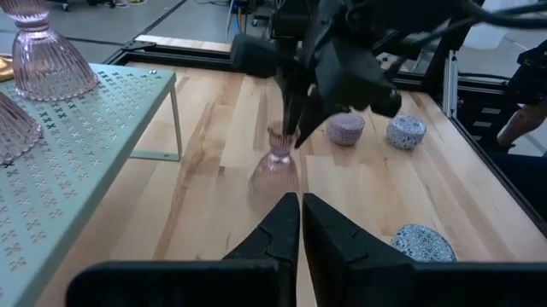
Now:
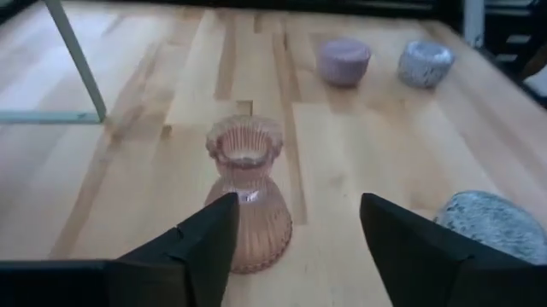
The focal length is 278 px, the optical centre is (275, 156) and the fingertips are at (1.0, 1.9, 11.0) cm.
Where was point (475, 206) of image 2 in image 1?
[413, 233]
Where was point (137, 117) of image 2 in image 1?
[201, 159]
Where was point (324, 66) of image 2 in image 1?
[331, 131]
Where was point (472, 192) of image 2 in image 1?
[414, 225]
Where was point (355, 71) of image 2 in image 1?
[353, 136]
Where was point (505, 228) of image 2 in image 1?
[429, 247]
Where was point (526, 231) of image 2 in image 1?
[441, 250]
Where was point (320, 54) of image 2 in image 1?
[329, 122]
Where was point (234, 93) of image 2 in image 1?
[266, 145]
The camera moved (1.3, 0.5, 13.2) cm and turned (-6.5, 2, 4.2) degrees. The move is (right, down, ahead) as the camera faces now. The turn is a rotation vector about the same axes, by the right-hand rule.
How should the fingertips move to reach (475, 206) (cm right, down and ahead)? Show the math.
Same point in image 1: (413, 233)
Lens distortion: small
Corrected for the turn = (413, 233) rotated by (6.5, -2, -4.2) degrees = (402, 190)
Parallax in x = 402 - 475 = -73 px
Pixels from centre = 402 - 275 = 127 px
Depth = (focal length × move right - pixels from centre × move ahead) / parallax = (278 × 1.3 - 127 × 13.2) / (-73) = (361.4 - 1676.4) / (-73) = -1315 / (-73) = 18.0 cm
Right of the camera ≈ 13.1 cm
Down from the camera ≈ 3.3 cm
Offset = (right, down, depth) - fingertips = (13.1, 3.3, 18.0) - (1.0, 1.9, 11.0) = (12.1, 1.4, 7.0) cm
Between the fingers? no
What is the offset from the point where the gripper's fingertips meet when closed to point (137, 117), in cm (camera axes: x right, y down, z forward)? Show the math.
Same point in image 1: (201, 159)
Lens distortion: small
Corrected for the turn = (201, 159) rotated by (6.5, -2, -4.2) degrees = (189, 133)
Parallax in x = 189 - 137 = 52 px
Pixels from centre = 189 - 275 = -86 px
Depth = (focal length × move right - pixels from centre × move ahead) / parallax = (278 × 1.3 - (-86) × 13.2) / 52 = (361.4 - (-1135.2)) / 52 = 1496.6 / 52 = 28.8 cm
Right of the camera ≈ -14.5 cm
Down from the camera ≈ -4.1 cm
Offset = (right, down, depth) - fingertips = (-14.5, -4.1, 28.8) - (1.0, 1.9, 11.0) = (-15.5, -6.0, 17.8) cm
Between the fingers? no
